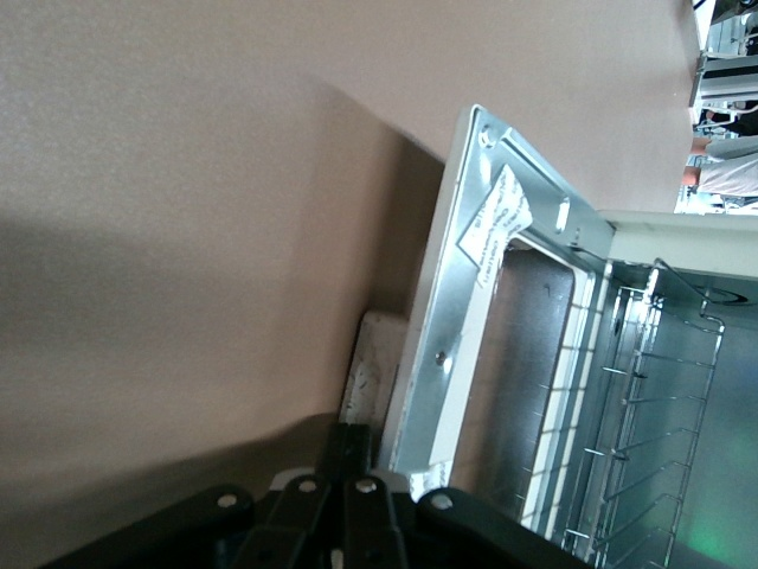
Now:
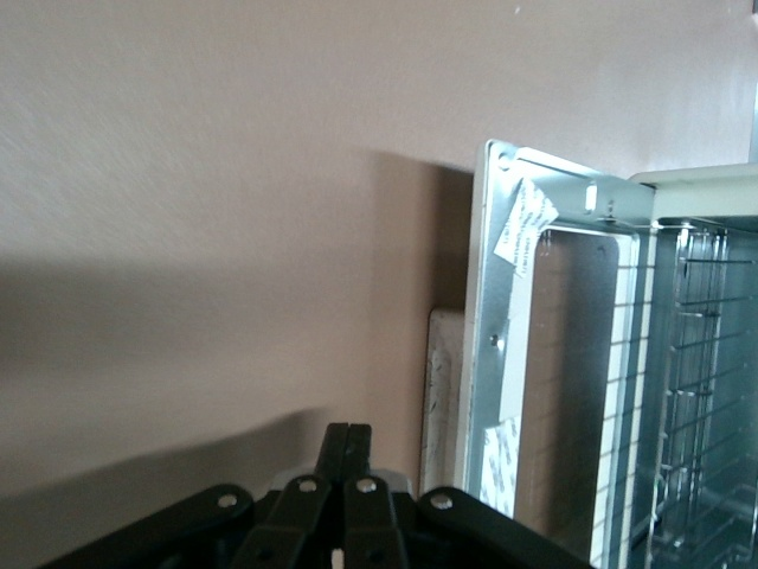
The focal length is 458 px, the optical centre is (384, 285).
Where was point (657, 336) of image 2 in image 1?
[592, 389]
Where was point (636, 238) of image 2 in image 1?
[592, 277]
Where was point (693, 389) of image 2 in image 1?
[611, 451]
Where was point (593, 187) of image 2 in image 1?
[566, 205]
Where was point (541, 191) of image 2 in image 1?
[521, 187]
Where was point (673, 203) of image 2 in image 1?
[631, 247]
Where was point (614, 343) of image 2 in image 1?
[555, 388]
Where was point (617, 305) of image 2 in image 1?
[564, 346]
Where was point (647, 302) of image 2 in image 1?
[590, 350]
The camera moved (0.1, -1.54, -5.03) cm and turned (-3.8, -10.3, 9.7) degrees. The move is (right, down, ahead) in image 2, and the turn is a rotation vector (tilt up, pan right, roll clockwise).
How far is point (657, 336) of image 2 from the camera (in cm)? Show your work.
In image 1: (592, 389)
Lens distortion: small
With the camera's turn undone = (592, 389) rotated by (3.8, 10.3, -9.7) degrees = (712, 320)
Disparity in x = 712 - 657 = 55 px
Pixels from centre = 712 - 384 = 328 px
Depth = (focal length × move right - pixels from centre × move ahead) / disparity = (458 × 0.1 - 328 × (-5.03)) / 55 = (45.8 - (-1649.84)) / 55 = 1695.64 / 55 = 30.8 cm
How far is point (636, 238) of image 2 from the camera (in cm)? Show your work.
In image 1: (592, 277)
Lens distortion: small
With the camera's turn undone = (592, 277) rotated by (3.8, 10.3, -9.7) degrees = (695, 198)
Disparity in x = 695 - 636 = 59 px
Pixels from centre = 695 - 384 = 311 px
Depth = (focal length × move right - pixels from centre × move ahead) / disparity = (458 × 0.1 - 311 × (-5.03)) / 59 = (45.8 - (-1564.33)) / 59 = 1610.13 / 59 = 27.3 cm
